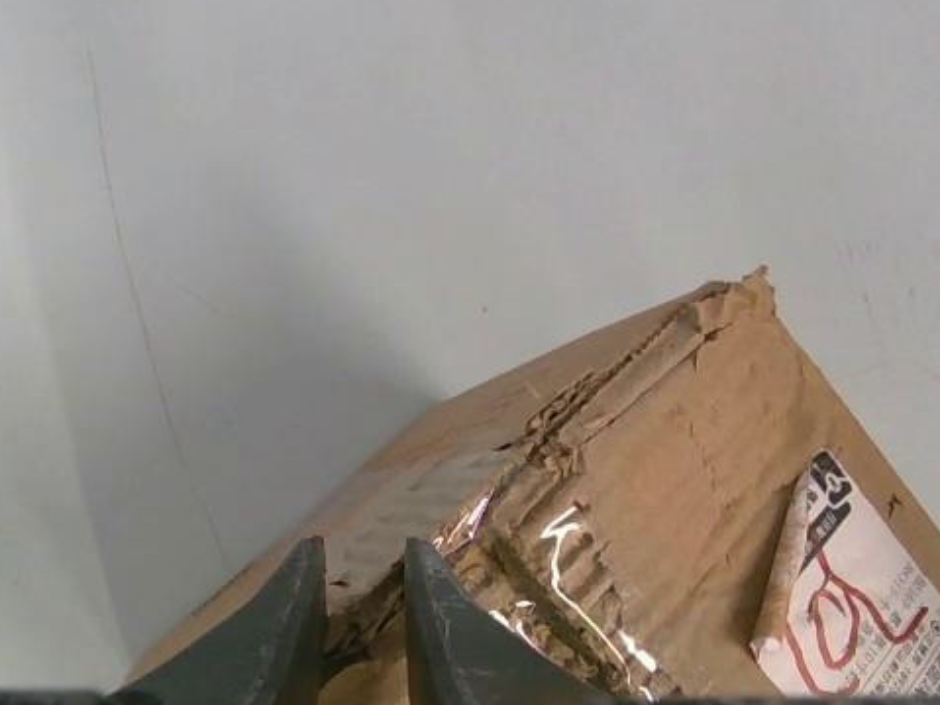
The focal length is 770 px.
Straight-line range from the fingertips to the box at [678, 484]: 73 mm.
